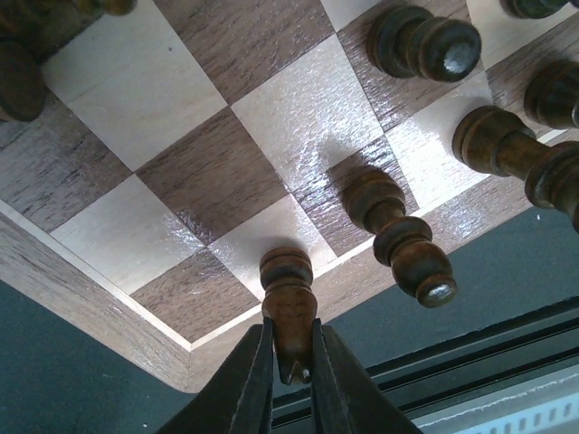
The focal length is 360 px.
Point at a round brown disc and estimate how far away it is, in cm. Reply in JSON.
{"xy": [23, 92], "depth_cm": 7.2}
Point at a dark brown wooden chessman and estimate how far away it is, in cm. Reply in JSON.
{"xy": [404, 248], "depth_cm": 8.0}
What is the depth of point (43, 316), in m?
0.140
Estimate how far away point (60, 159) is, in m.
0.087
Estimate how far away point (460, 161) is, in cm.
10.5
